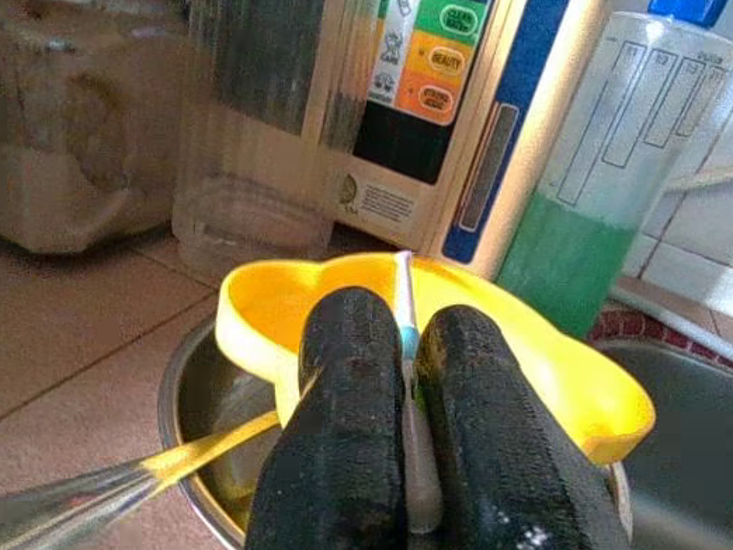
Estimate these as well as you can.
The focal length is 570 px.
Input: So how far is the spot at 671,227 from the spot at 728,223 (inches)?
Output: 1.5 inches.
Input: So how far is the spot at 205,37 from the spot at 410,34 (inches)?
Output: 4.0 inches.
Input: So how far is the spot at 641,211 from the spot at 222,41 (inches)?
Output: 8.8 inches.
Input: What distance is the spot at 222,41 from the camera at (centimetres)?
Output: 27.4 centimetres.
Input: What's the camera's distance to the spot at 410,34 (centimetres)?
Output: 29.3 centimetres.
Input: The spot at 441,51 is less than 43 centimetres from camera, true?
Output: Yes.
